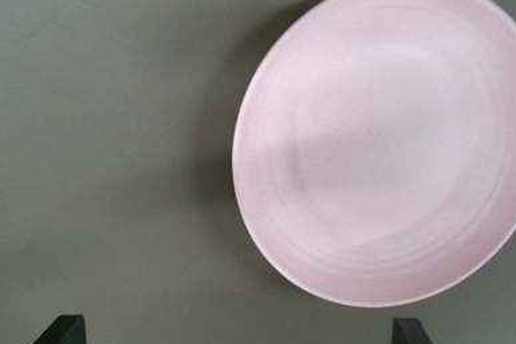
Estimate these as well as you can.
Q1. Does the pink plate stretch wider than 3 inches? Reply YES or NO.
A1. YES

